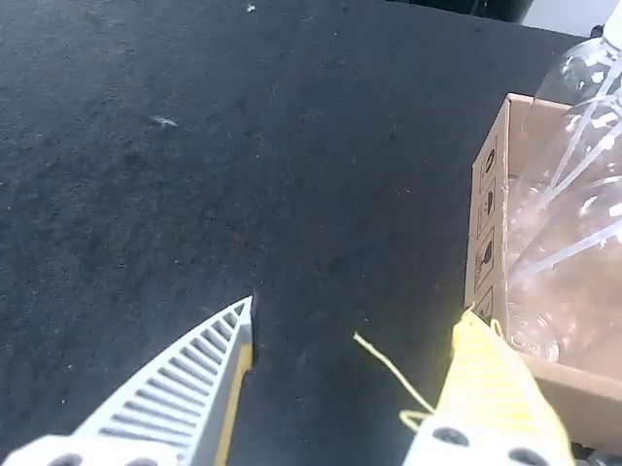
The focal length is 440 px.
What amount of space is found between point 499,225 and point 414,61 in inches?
7.69

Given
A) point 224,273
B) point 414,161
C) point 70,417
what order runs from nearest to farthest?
point 70,417
point 224,273
point 414,161

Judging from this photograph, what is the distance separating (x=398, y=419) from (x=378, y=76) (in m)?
0.235

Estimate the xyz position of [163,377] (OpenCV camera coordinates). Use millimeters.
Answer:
(-30, 33, 97)

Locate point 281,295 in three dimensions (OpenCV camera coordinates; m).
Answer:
(-0.009, 0.033, 0.212)

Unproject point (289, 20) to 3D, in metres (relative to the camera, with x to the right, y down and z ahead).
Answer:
(-0.009, -0.166, 0.356)

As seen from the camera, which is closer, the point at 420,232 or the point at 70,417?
the point at 70,417

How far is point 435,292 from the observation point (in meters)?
0.221

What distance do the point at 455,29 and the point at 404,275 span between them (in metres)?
0.250

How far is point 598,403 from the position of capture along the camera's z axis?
141 millimetres

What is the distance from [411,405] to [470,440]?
0.392 ft

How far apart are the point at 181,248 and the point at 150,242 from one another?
0.053ft

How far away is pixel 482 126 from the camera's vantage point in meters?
0.298

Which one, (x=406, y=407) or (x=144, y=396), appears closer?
(x=144, y=396)

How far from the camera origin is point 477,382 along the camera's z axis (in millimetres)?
101

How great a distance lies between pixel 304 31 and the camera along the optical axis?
349 mm

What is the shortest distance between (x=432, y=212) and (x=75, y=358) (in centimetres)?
19.2

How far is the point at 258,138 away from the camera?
27.4 cm

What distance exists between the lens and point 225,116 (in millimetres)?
283

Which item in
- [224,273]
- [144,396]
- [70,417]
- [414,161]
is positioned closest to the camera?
[144,396]

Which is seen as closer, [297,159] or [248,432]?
[248,432]

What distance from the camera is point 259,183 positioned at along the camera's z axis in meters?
0.252

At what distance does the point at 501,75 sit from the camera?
0.336 metres
